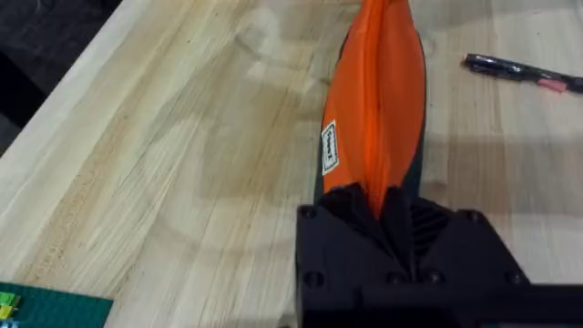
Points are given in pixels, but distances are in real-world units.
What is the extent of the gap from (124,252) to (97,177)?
0.270ft

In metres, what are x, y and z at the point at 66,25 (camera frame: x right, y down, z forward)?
(-1.232, -0.789, 1.839)

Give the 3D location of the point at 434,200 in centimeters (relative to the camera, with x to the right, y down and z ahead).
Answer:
(11.5, 2.7, 26.2)

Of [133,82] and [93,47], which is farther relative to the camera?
[93,47]

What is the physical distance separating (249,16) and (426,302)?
15.31 inches

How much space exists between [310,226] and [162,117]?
0.826 ft

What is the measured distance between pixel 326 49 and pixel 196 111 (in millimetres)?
154

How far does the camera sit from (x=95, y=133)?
32.5cm

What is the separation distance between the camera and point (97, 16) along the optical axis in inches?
73.76

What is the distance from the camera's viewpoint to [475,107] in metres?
0.305

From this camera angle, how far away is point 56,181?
0.985 feet

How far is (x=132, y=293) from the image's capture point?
0.245m

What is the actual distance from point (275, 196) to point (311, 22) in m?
0.225

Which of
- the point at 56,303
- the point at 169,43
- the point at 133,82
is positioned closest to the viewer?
the point at 56,303

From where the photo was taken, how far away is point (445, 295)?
0.089m

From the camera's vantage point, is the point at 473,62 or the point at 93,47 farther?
the point at 93,47

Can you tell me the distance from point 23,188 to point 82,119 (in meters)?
0.082

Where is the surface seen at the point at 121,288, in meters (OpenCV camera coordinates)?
(-0.125, 0.090, 0.247)

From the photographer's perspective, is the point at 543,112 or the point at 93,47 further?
the point at 93,47

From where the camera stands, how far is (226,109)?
32.7cm

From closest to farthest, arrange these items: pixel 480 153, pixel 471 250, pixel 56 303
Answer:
pixel 471 250 → pixel 56 303 → pixel 480 153

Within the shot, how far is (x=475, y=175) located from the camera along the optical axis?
0.270 metres

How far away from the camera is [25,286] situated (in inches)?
9.89
